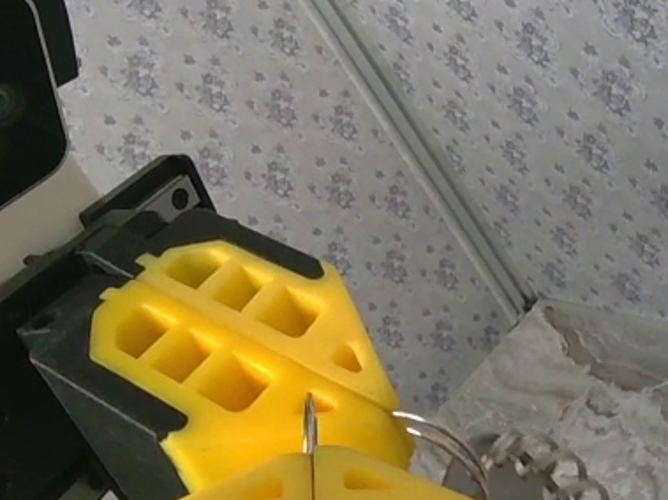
Question: Which of these two is further from the camera: the spot at (471, 312), the spot at (78, 483)?
Answer: the spot at (471, 312)

Question: What is the distance between the camera and the spot at (228, 233)? No need to be exact. Don't use digits.
Answer: fifteen centimetres

Question: Tell me how far into the scene the spot at (605, 333) sits, measured from the camera. No need to be exact. Don't use digits.
Answer: eighty-four centimetres

Question: How far is the spot at (284, 379) from where the picture was taken? No need to be exact. Don't use digits.
Answer: twelve centimetres

Question: Determine whether the spot at (561, 81) is positioned at a distance of less than 98 centimetres from the camera.
Answer: yep

Question: How far is the spot at (284, 379) away from the spot at (561, 81)? No need to be exact. Don't use digits.
Answer: sixty-two centimetres

Question: Measure how far the spot at (78, 483) and the spot at (228, 233) are from each other. No need to be exact. Don't use digits.
Answer: seven centimetres

